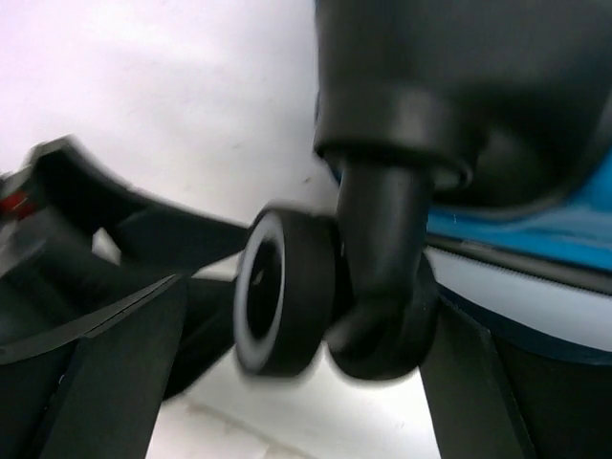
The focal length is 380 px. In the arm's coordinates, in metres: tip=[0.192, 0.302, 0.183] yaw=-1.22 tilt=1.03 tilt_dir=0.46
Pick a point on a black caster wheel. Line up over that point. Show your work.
Black caster wheel: pixel (287, 292)
Going straight down, the gripper lands at: (336, 284)
Gap right in the image ~ 0.007 m, ignoring height (the point only appears left of the landing spot because of the viewpoint)
Gap up in the image ~ -0.005 m
Image right, in the arm's axes = (cos(yaw), sin(yaw)) = (cos(-1.22), sin(-1.22)) = (0.344, -0.939)
Image up, in the arm's axes = (-sin(yaw), cos(yaw)) = (0.939, 0.344)
Move = gap right * image right + gap up * image up = 0.007 * (0.344, -0.939) + (-0.005) * (0.939, 0.344) = (-0.002, -0.008) m
Goal = tip + move = (0.192, 0.302) + (-0.002, -0.008) = (0.190, 0.294) m
Length of the move = sqrt((-0.002)**2 + (-0.008)**2) = 0.008 m
Lined up before moving (within 0.02 m)? 0.008 < 0.02, so yes
